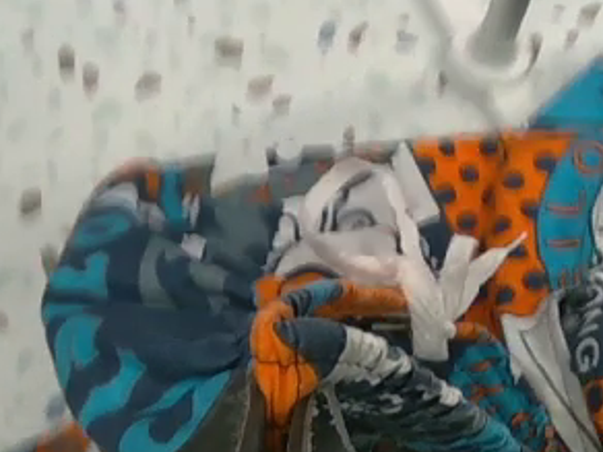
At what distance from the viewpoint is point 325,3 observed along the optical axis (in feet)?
1.978

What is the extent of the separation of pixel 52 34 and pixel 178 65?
9.4 cm

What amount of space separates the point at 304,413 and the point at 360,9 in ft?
1.708

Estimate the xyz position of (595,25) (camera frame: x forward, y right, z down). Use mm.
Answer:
(602, 221, -150)

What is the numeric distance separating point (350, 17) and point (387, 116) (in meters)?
0.089

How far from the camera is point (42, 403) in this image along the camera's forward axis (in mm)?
468

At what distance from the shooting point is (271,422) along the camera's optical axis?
0.391 feet

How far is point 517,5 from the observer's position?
492 millimetres

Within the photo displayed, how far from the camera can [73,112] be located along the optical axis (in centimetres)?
55.5

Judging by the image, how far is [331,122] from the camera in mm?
558

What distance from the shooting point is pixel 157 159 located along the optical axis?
1.772ft

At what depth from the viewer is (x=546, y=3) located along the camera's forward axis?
61.0 centimetres

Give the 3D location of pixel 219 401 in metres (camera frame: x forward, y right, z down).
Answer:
(0.127, -0.013, 0.028)
